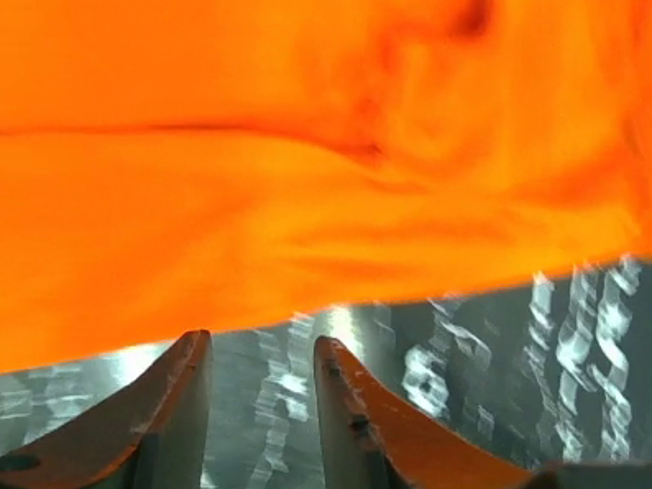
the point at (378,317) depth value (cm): 38.2
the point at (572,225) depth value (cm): 39.7
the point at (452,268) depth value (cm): 38.5
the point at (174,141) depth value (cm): 30.4
